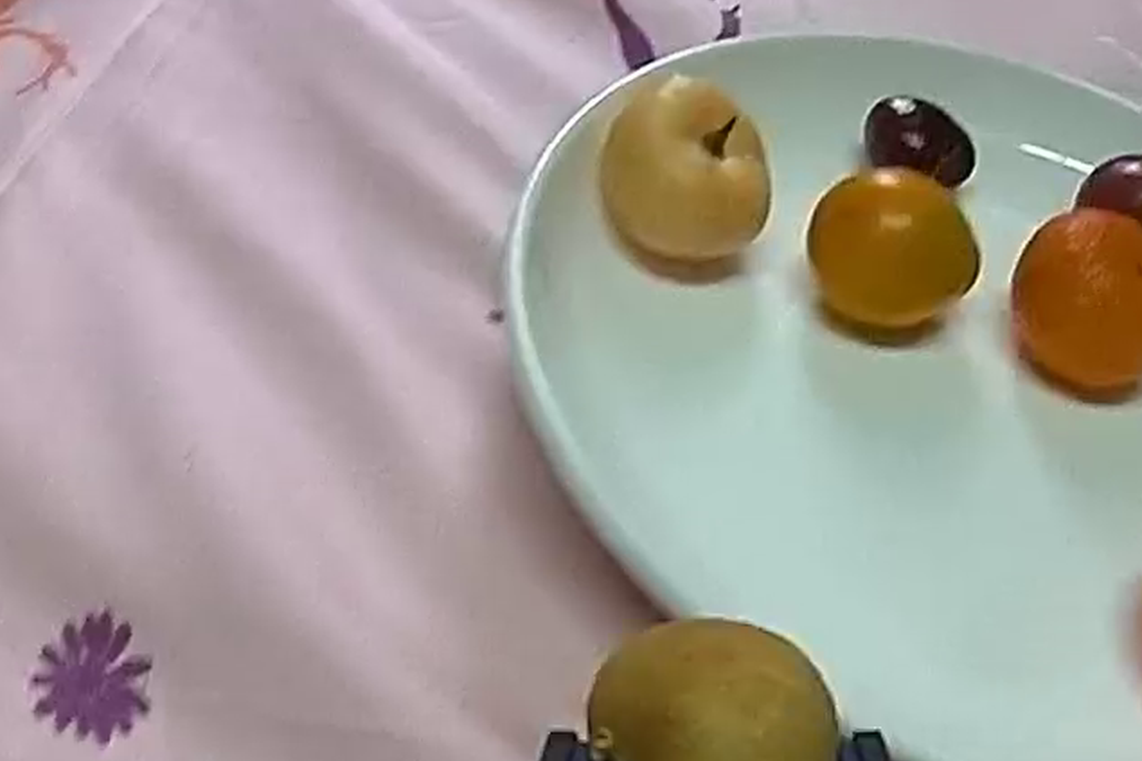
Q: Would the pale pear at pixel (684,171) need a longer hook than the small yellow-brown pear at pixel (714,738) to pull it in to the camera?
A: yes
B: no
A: A
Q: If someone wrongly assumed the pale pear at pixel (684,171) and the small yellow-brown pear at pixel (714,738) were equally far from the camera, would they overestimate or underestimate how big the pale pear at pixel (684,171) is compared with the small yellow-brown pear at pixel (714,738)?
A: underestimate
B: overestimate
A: A
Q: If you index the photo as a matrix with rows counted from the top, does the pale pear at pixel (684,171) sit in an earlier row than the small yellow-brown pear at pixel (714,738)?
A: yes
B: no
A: A
